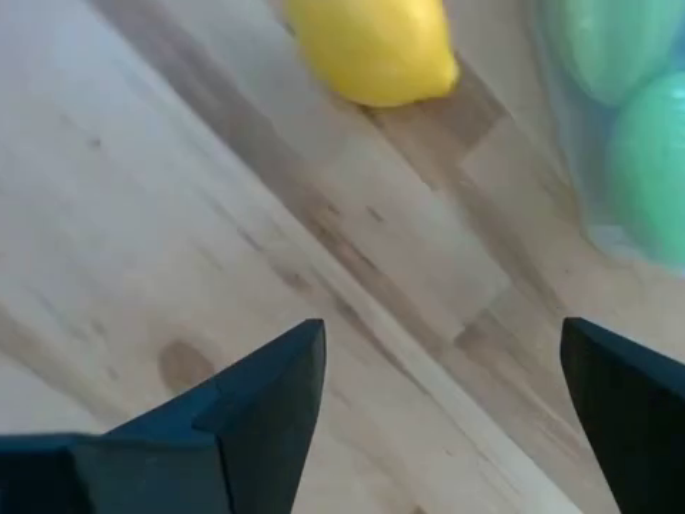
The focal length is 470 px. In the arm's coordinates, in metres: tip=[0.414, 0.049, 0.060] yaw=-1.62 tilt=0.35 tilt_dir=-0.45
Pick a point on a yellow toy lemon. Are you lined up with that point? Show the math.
Yellow toy lemon: at (373, 42)
Spot straight below the gripper: (404, 301)
Error right in the picture: about -0.014 m
Error up in the picture: about 0.082 m
Picture right, in the arm's axes = (cos(yaw), sin(yaw)) = (cos(-1.62), sin(-1.62)) = (-0.049, -0.999)
Picture up, in the arm's axes = (-sin(yaw), cos(yaw)) = (0.999, -0.049)
Move = error right * picture right + error up * picture up = -0.014 * (-0.049, -0.999) + 0.082 * (0.999, -0.049) = (0.083, 0.010) m
Target = tip + move = (0.414, 0.049) + (0.083, 0.010) = (0.497, 0.059) m
Distance to move = sqrt(0.083^2 + 0.010^2) = 0.084 m
Lined up (within 0.02 m)? 0.084 >= 0.02, so no
